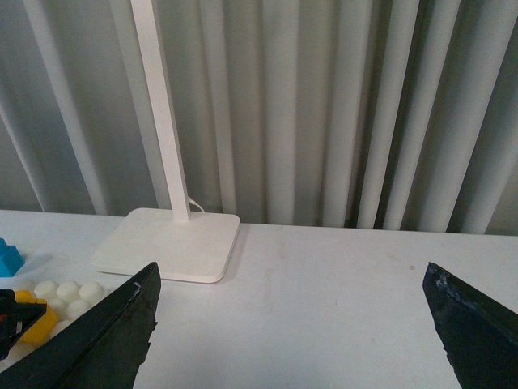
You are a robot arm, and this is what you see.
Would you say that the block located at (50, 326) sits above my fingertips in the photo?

No

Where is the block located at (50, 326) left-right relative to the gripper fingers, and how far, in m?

0.241 m to the left

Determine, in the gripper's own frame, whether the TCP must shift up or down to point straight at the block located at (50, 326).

Down

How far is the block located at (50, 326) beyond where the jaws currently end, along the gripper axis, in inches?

Approx. 6.3 in

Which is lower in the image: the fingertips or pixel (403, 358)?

Pixel (403, 358)

